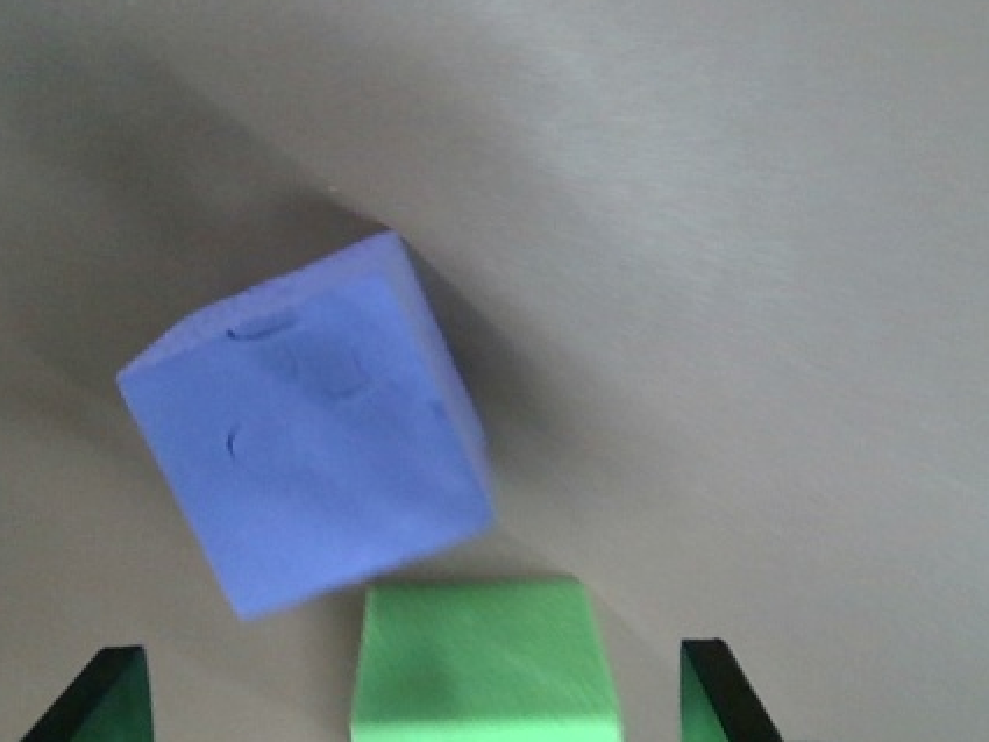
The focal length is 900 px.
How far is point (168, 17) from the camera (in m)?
0.211
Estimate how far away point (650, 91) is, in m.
0.219
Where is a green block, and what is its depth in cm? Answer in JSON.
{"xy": [485, 701], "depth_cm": 20.0}
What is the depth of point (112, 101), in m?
0.215
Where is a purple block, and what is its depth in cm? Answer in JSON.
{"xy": [303, 415], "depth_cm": 17.3}
